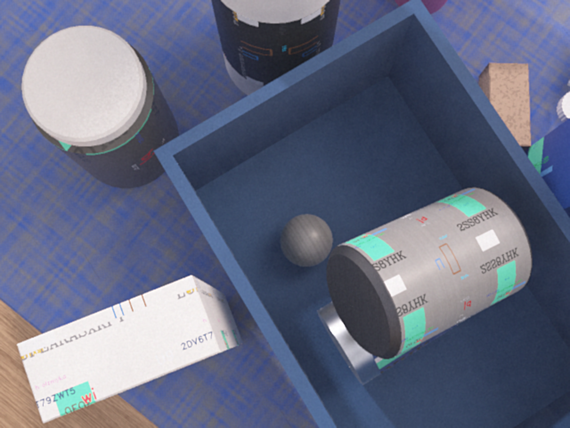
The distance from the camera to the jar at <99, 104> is 43cm.
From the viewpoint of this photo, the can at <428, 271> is 40cm away.
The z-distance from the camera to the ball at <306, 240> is 52cm.
